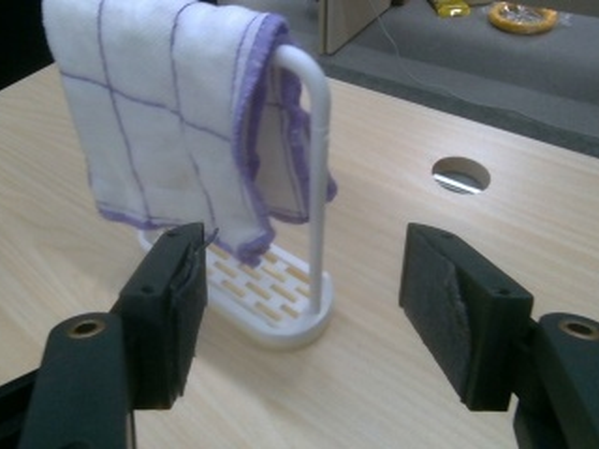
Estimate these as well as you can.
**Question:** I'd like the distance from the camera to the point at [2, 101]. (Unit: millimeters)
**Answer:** 483 mm or so.

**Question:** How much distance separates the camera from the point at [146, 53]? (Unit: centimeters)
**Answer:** That's 17.7 cm.

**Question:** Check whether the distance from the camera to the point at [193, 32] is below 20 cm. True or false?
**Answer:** True

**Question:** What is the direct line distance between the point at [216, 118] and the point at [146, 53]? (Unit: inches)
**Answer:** Estimated: 1.7 in.

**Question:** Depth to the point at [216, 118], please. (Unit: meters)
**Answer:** 0.176 m or so.

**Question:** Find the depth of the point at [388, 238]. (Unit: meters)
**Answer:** It's about 0.334 m away.

